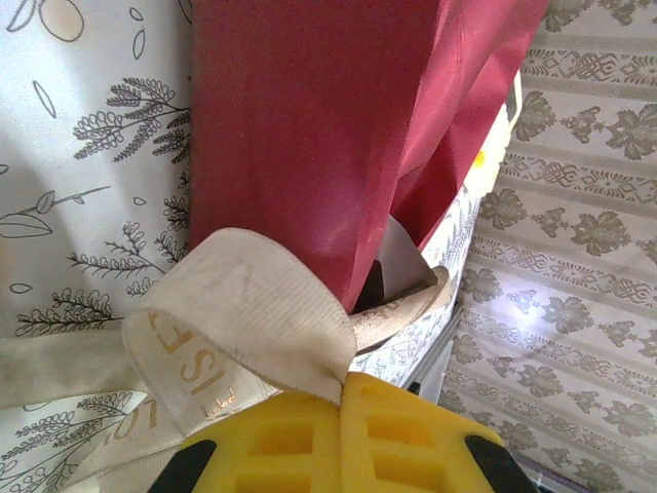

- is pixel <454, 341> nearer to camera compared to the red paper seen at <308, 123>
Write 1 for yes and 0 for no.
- 0
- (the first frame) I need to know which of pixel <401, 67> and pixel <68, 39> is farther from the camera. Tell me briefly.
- Pixel <68, 39> lies farther out.
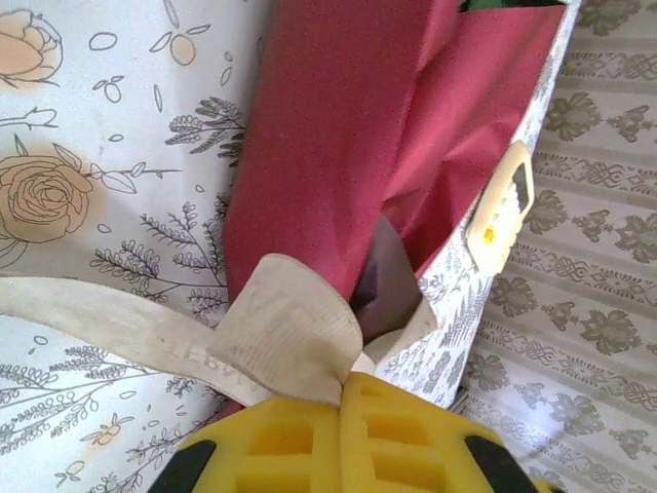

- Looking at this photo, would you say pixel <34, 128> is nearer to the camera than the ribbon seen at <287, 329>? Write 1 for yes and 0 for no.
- 0
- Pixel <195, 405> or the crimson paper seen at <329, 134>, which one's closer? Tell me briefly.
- It's the crimson paper seen at <329, 134>.
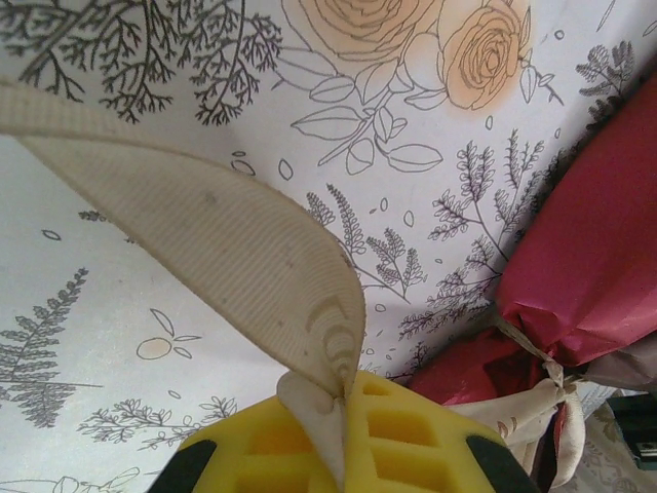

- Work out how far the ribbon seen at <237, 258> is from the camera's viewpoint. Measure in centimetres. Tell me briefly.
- The camera is 7.6 cm from the ribbon seen at <237, 258>.
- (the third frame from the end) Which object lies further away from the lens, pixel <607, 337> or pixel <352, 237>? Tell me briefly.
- Pixel <607, 337>, I'd say.
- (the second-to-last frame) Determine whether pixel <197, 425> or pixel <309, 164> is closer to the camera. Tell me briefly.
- I'd say pixel <309, 164>.
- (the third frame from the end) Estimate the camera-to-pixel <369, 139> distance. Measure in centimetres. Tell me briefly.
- Maybe 8.1 cm.
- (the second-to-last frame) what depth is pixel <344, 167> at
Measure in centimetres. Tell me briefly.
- Maybe 12.2 cm.
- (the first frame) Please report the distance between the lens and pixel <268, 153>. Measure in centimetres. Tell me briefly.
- 9.6 cm.
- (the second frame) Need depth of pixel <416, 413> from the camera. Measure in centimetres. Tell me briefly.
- Around 7.1 cm.
